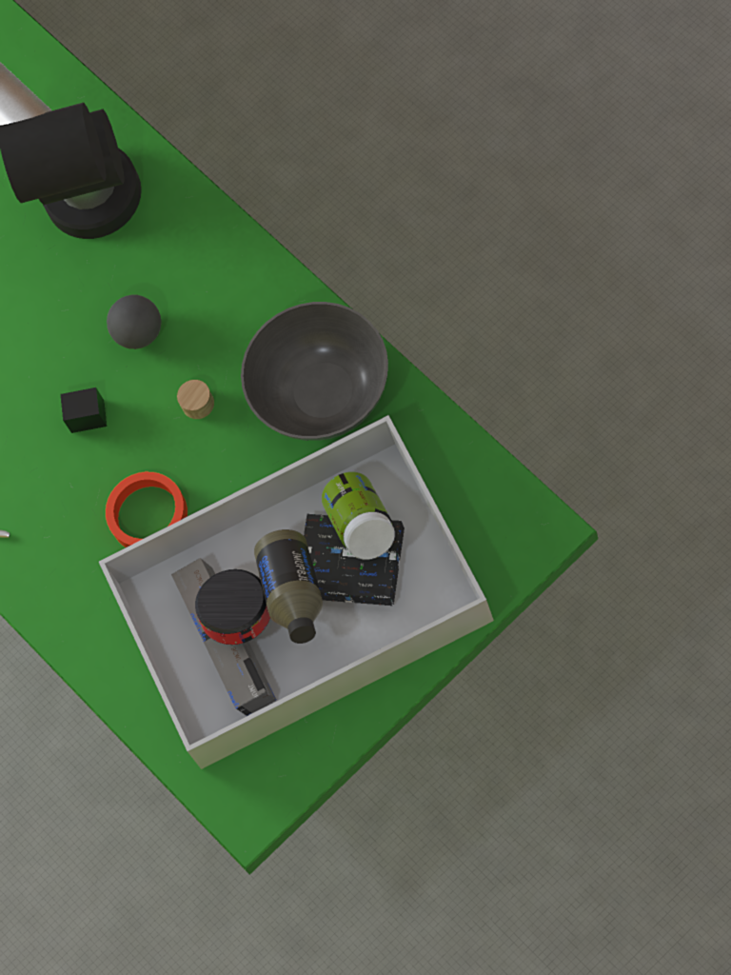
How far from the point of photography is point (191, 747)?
3160 mm

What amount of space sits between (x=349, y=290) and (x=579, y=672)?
697mm

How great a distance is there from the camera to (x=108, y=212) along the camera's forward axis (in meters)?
3.476

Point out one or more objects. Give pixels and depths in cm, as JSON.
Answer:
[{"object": "block", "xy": [83, 409], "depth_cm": 337.5}, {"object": "box", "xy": [349, 569], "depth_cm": 325.8}]

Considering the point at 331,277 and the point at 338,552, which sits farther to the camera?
the point at 331,277

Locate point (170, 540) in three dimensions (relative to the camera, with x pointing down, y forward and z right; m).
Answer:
(0.062, 3.287, -0.229)

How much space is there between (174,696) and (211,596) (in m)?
0.139

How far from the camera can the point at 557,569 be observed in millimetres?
3253

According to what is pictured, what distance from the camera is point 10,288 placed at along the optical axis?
11.478 ft

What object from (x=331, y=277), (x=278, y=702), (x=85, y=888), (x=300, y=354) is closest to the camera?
(x=278, y=702)

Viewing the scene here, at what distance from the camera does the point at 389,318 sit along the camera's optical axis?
13.620 feet

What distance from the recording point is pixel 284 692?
324.3 centimetres

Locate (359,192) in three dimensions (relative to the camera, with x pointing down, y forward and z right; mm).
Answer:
(-447, 4236, -9)

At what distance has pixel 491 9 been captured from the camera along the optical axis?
14.162ft

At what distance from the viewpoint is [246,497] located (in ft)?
10.759

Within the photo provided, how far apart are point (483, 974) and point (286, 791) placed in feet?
2.279

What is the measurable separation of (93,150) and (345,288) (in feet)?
3.244

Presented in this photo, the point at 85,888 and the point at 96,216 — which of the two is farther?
the point at 85,888
